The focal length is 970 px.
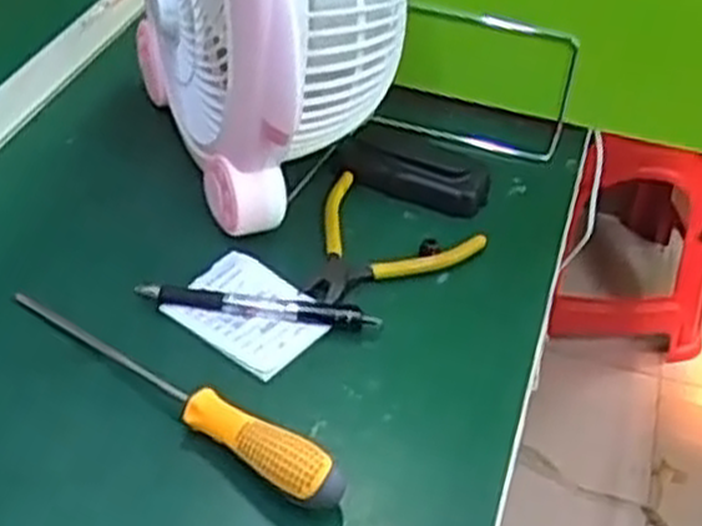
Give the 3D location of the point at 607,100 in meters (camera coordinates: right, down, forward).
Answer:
(0.207, -0.131, 0.776)

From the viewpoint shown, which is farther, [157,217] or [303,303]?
[157,217]

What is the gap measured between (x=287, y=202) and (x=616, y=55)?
0.270 metres

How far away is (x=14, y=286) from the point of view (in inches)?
23.25

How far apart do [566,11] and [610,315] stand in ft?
2.634

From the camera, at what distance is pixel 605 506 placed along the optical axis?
1.283 meters

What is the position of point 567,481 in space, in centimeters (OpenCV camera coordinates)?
(29.5, 29.8, 131.6)

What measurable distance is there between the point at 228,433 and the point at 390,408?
91mm

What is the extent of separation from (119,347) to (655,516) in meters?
0.931

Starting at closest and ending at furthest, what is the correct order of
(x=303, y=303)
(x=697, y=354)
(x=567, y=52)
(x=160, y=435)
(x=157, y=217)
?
(x=160, y=435) < (x=303, y=303) < (x=157, y=217) < (x=567, y=52) < (x=697, y=354)

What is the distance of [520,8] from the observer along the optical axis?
645 mm

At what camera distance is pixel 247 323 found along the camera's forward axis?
569mm

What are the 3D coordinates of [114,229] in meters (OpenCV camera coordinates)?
(-0.151, -0.021, 0.623)

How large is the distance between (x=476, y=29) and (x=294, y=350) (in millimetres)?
290

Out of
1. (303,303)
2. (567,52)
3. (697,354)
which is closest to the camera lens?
(303,303)

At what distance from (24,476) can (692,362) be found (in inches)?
44.37

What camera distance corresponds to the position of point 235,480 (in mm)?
491

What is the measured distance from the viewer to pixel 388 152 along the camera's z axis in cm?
66.5

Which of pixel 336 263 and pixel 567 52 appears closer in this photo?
pixel 336 263

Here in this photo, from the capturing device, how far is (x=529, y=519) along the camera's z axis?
127.4 cm

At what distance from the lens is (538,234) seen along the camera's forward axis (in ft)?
2.108

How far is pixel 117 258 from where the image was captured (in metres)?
0.606

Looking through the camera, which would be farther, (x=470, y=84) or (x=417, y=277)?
(x=470, y=84)
